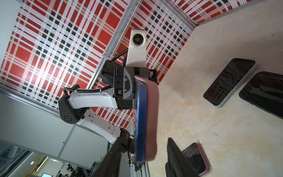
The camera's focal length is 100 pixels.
Can you tell how far the white-edged phone at <229, 82> is from the camera? Give it in millimetres.
297 millimetres.
Let me check the distance from the white-edged phone at <229, 82> to the point at <232, 115>. Give it in millimetres.
92 millimetres.
Tell which is farther away: the point at <192, 66> or the point at <232, 115>.
The point at <192, 66>.
What depth does the camera see the point at <51, 136> at? Give it in millimetres.
866 millimetres.
Who's closer to the camera, the point at <235, 4> or the point at <222, 175>?
The point at <222, 175>.
